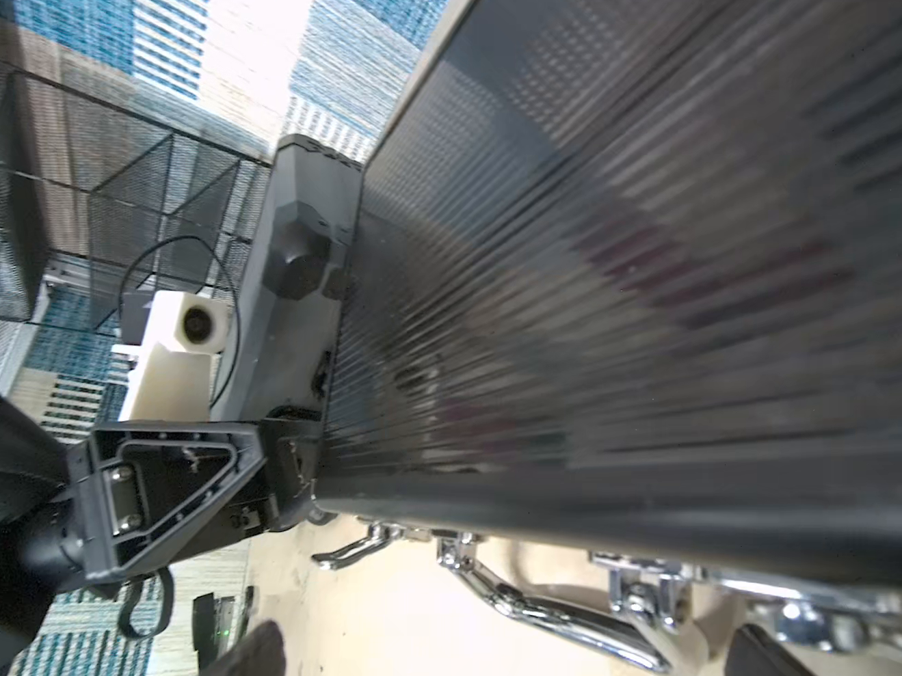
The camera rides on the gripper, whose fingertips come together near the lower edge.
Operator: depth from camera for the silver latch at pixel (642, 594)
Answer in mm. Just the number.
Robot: 113
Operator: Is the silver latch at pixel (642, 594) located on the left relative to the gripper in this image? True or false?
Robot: false
